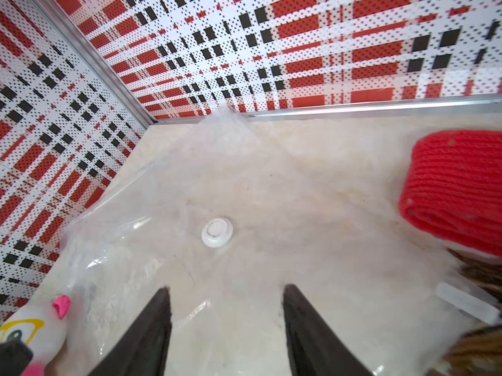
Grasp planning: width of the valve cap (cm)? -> Around 5.6 cm across.
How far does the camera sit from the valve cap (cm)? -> About 36.8 cm from the camera.
